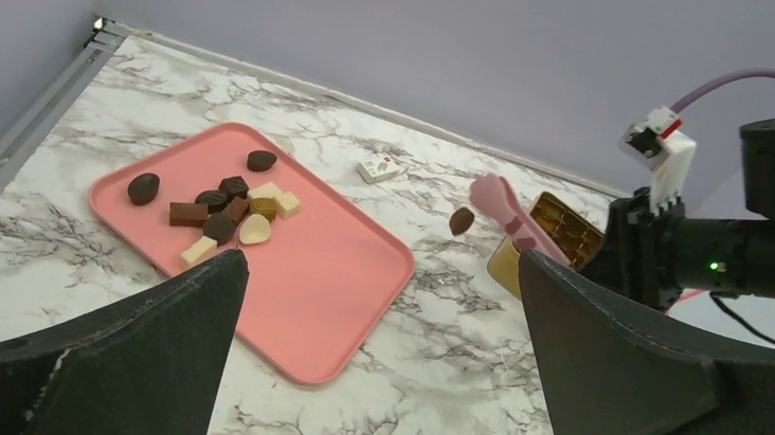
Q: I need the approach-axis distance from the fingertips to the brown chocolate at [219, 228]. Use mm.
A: 198 millimetres along the approach axis.
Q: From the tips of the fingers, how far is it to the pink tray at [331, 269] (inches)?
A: The pink tray at [331, 269] is 14.8 inches away.
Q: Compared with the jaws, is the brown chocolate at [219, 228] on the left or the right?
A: Left, I think.
